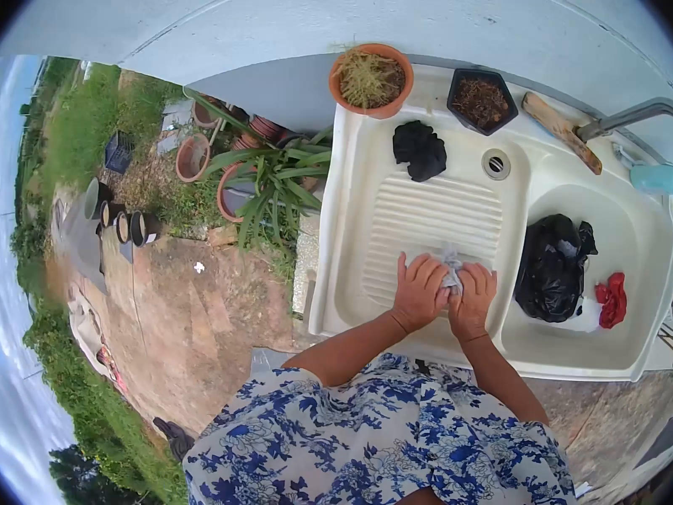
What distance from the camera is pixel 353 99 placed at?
13.29 inches

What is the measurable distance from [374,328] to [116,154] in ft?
11.067

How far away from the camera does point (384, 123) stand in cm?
49.0

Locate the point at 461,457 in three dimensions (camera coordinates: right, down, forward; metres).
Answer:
(0.117, 0.189, 0.163)

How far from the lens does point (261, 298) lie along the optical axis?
1650 mm

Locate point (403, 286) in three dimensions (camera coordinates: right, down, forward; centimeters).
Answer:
(12.3, 6.1, 46.6)

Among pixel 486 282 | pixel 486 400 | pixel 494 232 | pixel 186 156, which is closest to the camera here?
pixel 486 400

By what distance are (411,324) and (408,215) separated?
0.719 feet

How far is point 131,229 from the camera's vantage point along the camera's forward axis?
173.8cm

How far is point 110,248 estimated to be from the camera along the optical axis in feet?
8.030

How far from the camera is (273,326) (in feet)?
5.450

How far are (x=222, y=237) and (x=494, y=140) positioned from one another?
1.623 metres

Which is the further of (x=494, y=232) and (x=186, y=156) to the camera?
(x=186, y=156)

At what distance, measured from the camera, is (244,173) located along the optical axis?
1.083 meters

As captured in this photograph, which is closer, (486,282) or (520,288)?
(486,282)

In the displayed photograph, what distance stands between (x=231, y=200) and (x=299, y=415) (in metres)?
1.394

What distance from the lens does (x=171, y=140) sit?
1813 millimetres

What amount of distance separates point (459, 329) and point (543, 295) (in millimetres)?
282

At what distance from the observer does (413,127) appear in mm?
472

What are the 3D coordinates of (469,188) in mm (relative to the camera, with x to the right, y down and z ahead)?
(275, -132, 475)

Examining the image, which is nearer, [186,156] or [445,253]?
[445,253]

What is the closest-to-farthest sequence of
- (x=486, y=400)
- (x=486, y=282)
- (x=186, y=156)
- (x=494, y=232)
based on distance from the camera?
(x=486, y=400)
(x=486, y=282)
(x=494, y=232)
(x=186, y=156)

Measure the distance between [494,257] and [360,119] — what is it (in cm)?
38.8
